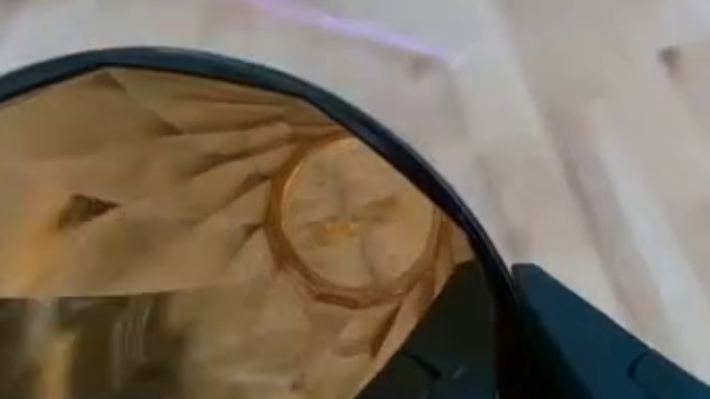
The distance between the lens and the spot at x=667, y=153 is 39 centimetres.
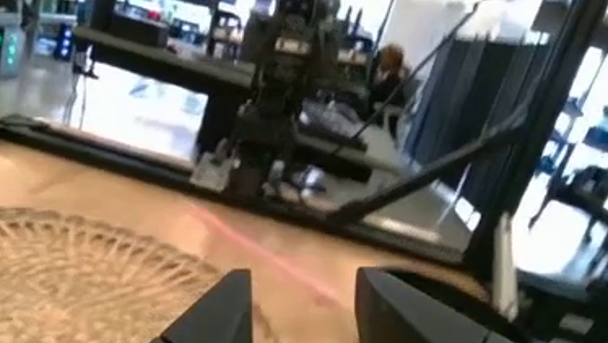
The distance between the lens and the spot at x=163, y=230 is 61 centimetres.
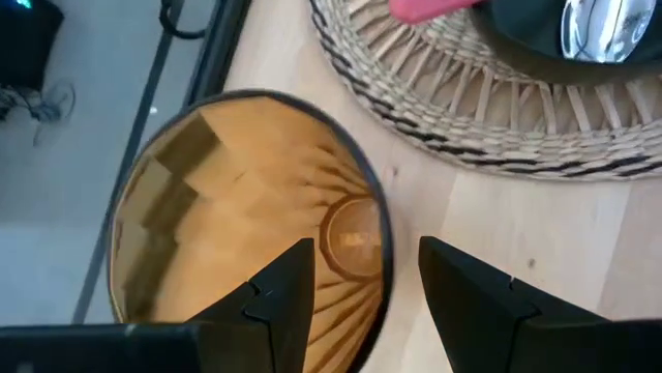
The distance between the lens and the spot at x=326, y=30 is 26 centimetres.
